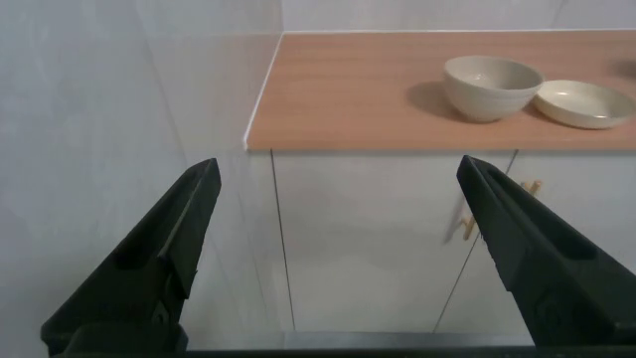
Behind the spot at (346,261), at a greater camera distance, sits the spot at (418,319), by 6 inches.
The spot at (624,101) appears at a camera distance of 21 inches.
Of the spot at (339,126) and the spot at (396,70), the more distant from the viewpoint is the spot at (396,70).
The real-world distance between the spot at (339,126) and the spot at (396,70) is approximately 11 inches.
